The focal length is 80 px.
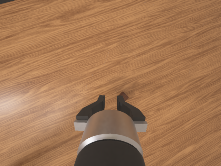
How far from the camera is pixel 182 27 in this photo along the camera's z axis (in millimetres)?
275

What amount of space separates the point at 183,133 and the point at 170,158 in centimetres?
9.2

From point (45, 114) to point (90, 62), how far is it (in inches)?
7.14

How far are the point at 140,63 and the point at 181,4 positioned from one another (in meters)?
0.239

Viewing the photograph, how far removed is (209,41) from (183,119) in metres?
0.280

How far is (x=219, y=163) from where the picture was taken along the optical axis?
1.014 feet

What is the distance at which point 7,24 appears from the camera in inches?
8.17

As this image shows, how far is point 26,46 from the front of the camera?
0.214 m

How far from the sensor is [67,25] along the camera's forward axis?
0.744ft

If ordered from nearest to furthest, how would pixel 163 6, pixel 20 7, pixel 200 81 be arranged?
pixel 20 7 < pixel 163 6 < pixel 200 81

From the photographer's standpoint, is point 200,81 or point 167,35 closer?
point 167,35

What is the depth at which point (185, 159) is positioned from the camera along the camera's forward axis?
0.288m

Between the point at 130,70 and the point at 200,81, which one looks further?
the point at 200,81

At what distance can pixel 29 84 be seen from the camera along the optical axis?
0.217 meters

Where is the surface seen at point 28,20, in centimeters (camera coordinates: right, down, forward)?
(-20.6, -15.8, 21.4)

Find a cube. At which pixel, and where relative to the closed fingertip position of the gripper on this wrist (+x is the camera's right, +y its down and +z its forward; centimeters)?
[124,95], offset (3.7, 0.1, 5.5)

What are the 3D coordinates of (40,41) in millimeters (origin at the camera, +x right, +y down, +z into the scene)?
(-180, -107, 218)

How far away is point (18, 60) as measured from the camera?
0.213 m
